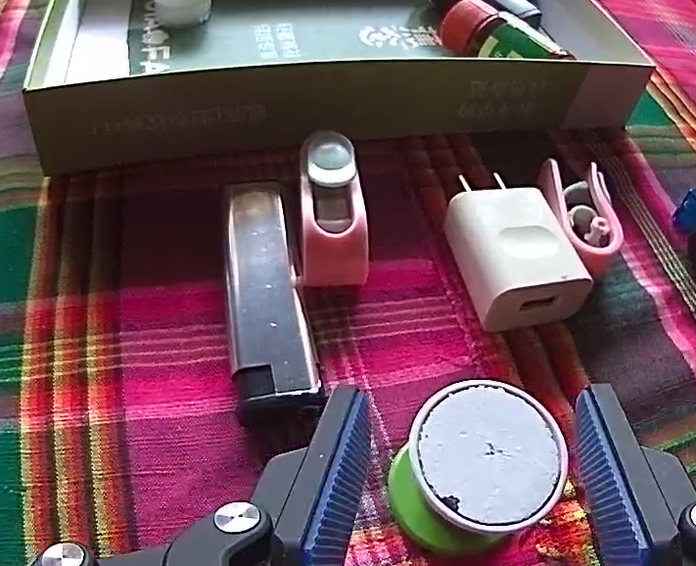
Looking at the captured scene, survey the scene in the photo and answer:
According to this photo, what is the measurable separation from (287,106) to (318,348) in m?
0.082

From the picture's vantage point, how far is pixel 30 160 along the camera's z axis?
19.7cm

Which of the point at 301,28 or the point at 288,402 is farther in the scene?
the point at 301,28

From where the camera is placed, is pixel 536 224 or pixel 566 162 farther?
pixel 566 162

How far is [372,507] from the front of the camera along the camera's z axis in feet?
0.456

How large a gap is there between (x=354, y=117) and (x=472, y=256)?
0.069 m

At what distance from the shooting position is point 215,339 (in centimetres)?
16.4

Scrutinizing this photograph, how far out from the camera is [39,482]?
0.133 metres

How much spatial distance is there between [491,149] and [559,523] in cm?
14.2

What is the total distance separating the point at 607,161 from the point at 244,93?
146mm

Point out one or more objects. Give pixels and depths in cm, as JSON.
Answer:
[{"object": "green spool", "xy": [484, 475], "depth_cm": 11.4}]

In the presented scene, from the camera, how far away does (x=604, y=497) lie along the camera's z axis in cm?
8.8

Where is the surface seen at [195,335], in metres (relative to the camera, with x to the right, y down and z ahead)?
(-0.043, 0.015, 0.164)

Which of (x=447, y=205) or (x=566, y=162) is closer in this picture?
(x=447, y=205)

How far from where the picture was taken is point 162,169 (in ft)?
0.652

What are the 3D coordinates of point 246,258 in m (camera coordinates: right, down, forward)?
(-0.029, -0.007, 0.169)

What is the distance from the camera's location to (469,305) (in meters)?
0.177

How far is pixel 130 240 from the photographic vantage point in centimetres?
18.1
